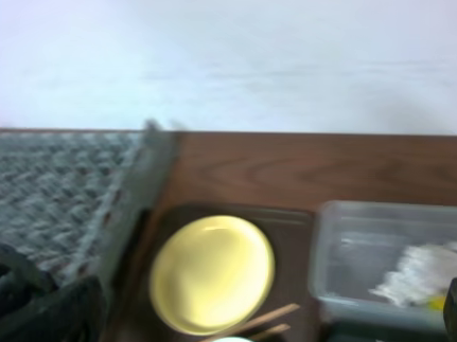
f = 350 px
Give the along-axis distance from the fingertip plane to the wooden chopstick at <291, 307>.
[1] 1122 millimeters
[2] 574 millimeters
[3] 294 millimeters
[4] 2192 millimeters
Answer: 3
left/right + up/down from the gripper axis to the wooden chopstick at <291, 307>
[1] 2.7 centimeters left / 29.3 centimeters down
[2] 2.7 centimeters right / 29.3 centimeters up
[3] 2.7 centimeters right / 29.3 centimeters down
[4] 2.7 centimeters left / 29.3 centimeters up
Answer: 3
